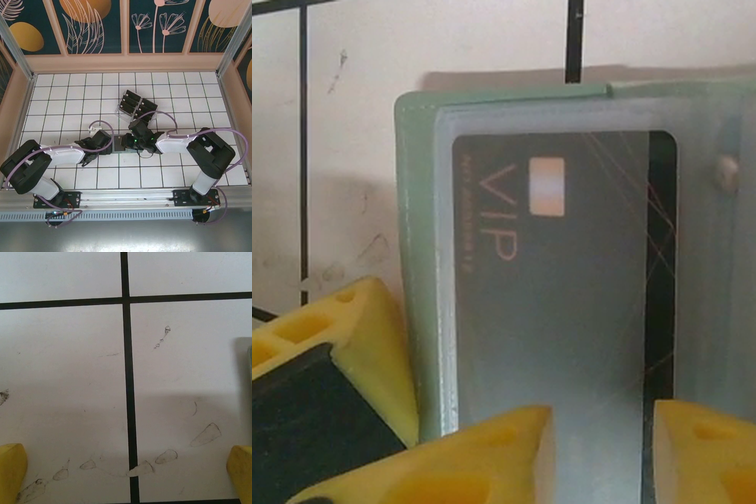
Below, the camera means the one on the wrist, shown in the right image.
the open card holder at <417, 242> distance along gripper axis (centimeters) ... 6.0
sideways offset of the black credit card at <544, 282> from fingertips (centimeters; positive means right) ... -1.1
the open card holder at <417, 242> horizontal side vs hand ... left
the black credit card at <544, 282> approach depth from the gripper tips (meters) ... 0.033
